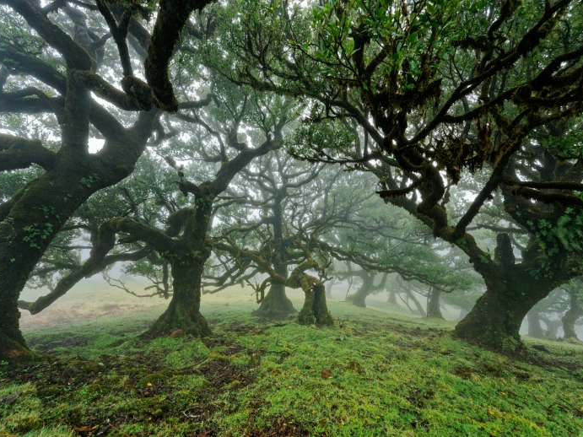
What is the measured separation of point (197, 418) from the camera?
3.53 m

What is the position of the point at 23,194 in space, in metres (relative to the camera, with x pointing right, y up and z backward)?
(-7.93, 0.71, -6.92)

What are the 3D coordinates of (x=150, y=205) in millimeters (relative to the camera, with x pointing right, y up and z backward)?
(-6518, 598, -10778)

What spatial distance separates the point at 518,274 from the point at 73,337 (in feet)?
55.6

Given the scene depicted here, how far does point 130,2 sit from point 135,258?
9205 millimetres

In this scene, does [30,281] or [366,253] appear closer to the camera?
[30,281]

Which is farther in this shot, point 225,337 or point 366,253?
point 366,253

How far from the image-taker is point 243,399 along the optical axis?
13.3ft

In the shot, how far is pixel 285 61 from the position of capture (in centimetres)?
642

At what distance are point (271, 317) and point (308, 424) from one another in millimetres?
10498

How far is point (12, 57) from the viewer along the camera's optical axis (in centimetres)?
760

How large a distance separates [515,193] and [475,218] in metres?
22.8

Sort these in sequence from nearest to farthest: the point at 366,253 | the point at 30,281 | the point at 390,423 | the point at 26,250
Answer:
1. the point at 390,423
2. the point at 26,250
3. the point at 30,281
4. the point at 366,253

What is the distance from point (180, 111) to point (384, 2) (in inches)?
464

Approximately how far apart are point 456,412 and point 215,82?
1171 cm

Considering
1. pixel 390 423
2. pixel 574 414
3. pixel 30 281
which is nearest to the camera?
pixel 390 423

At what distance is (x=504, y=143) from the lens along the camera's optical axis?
3.50m

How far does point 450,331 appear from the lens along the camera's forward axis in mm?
9617

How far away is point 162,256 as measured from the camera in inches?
338

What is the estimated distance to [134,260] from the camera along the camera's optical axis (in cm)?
1051

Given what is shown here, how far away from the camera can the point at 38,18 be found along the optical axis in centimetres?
744

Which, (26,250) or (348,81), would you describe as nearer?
(348,81)

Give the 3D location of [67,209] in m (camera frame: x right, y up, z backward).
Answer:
(-7.04, 0.27, -7.36)
